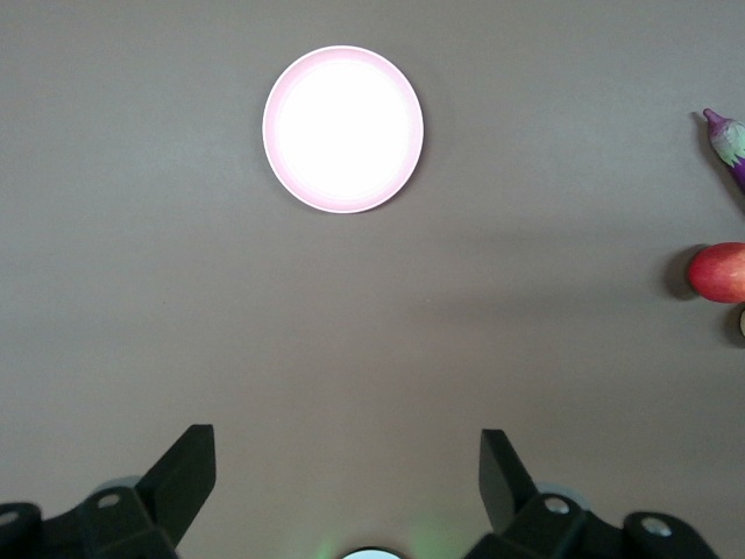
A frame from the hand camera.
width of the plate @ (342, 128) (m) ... 0.199
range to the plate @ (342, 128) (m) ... 0.571
